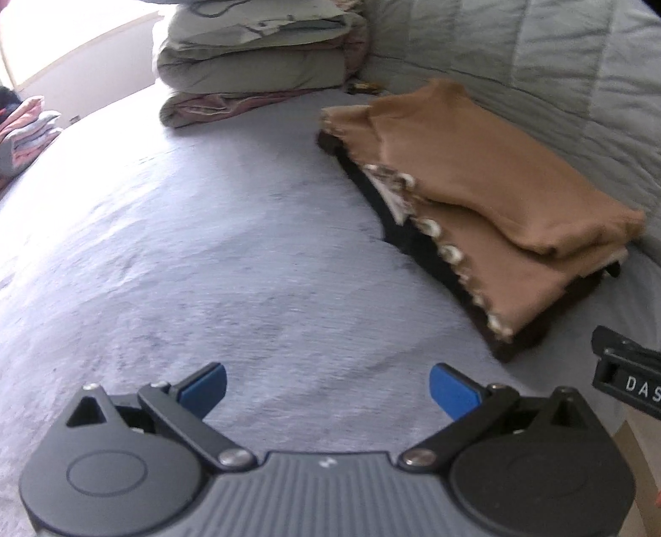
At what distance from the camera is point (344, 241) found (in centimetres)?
31.8

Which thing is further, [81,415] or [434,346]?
[434,346]

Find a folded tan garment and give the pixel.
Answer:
(478,191)

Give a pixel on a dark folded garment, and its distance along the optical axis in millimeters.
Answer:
[418,255], 262 millimeters

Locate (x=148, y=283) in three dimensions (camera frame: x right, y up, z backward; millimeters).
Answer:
(-197, -14, -301)

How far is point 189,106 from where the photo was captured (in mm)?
595

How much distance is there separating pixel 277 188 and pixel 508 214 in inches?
10.81

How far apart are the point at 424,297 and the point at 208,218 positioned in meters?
0.266

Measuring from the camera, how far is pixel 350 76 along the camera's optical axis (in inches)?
27.45

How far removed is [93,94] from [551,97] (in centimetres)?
266.4

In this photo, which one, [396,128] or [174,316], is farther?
[396,128]

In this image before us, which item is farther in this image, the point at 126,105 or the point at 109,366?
the point at 126,105

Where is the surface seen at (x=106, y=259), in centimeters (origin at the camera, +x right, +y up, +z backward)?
(-29.4, 1.8, -33.9)

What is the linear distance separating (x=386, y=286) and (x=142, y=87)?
247.7cm

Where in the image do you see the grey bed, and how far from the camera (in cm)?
(203, 246), 33.2 cm

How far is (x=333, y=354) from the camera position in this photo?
23.4 cm

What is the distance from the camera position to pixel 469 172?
0.275m

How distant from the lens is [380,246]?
31.1cm

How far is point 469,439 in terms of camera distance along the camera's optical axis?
0.199 feet

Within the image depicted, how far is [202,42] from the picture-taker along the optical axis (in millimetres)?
463
